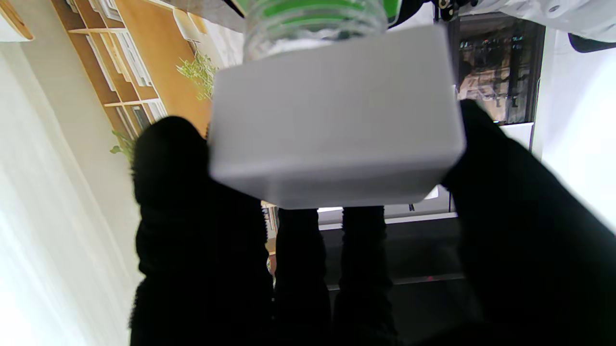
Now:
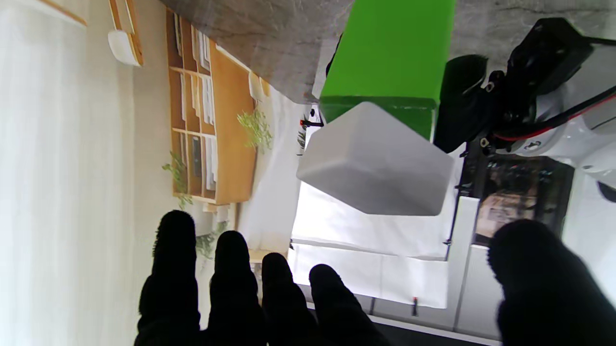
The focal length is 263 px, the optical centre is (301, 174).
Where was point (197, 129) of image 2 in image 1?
[134, 96]
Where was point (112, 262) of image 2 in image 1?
[100, 260]
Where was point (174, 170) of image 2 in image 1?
[126, 151]
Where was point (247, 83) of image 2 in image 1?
[175, 24]
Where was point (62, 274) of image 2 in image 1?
[51, 288]
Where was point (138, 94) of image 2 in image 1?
[43, 76]
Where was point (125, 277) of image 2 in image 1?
[120, 268]
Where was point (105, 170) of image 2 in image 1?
[45, 174]
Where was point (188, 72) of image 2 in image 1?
[95, 31]
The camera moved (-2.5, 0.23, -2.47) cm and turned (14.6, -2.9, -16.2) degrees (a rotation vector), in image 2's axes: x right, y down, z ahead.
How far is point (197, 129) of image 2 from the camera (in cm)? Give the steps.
In image 1: (134, 96)
Lens distortion: small
Corrected for the turn = (134, 96) rotated by (-14.6, 2.9, 16.2) degrees = (178, 128)
Parallax in x = 178 - 197 = -19 px
Pixels from centre = 178 - 301 = -123 px
Depth = (focal length * move right - pixels from centre * move ahead) / parallax = (263 * (-2.5) - (-123) * (-2.47)) / (-19) = (-657.5 - 303.81) / (-19) = -961.31 / (-19) = 50.6 cm
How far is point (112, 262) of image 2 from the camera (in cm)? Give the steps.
In image 1: (100, 260)
Lens distortion: small
Corrected for the turn = (100, 260) rotated by (-14.6, 2.9, 16.2) degrees = (77, 272)
Parallax in x = 77 - 112 = -35 px
Pixels from centre = 77 - 301 = -224 px
Depth = (focal length * move right - pixels from centre * move ahead) / parallax = (263 * (-2.5) - (-224) * (-2.47)) / (-35) = (-657.5 - 553.28) / (-35) = -1210.78 / (-35) = 34.6 cm
